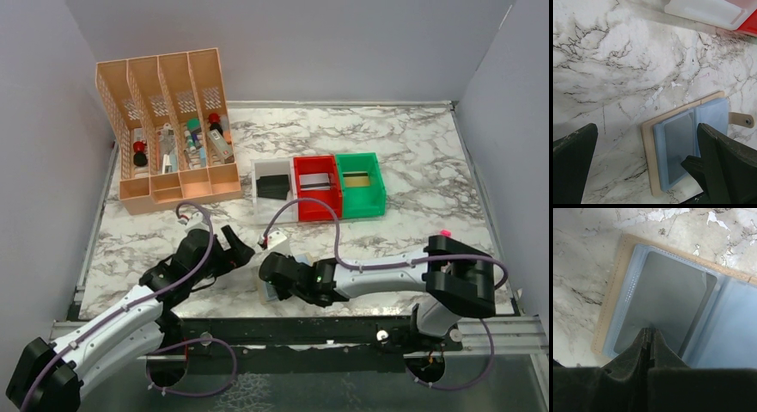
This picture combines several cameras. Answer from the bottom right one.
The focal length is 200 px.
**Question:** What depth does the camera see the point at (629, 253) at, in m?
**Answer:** About 0.160 metres.

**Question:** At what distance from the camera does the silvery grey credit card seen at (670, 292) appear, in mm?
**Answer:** That's 160 millimetres.

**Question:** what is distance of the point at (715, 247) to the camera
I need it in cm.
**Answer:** Roughly 15.1 centimetres from the viewpoint.

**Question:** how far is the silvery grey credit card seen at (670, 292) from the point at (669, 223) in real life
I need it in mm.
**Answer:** Around 53 millimetres.

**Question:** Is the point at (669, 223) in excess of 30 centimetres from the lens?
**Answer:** no

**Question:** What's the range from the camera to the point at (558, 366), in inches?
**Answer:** Somewhere near 7.4 inches.

